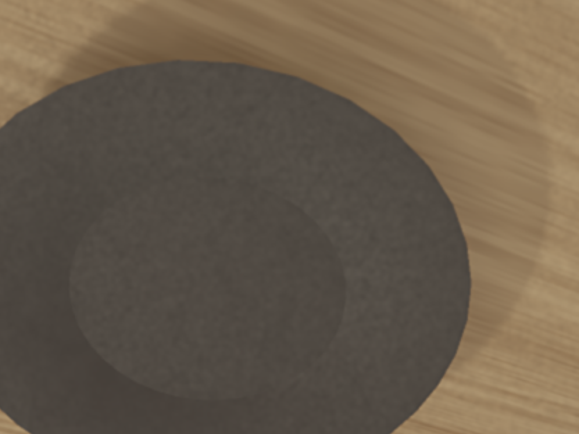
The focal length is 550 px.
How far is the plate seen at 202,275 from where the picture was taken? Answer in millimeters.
about 171 millimeters
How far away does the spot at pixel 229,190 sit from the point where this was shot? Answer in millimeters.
about 158 millimeters
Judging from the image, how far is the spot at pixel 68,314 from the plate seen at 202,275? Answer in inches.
about 1.8 inches
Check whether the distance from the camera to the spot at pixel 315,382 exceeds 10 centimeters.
yes
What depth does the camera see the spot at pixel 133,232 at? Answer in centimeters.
about 16.2 centimeters
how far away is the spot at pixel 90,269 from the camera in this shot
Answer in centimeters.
about 16.7 centimeters
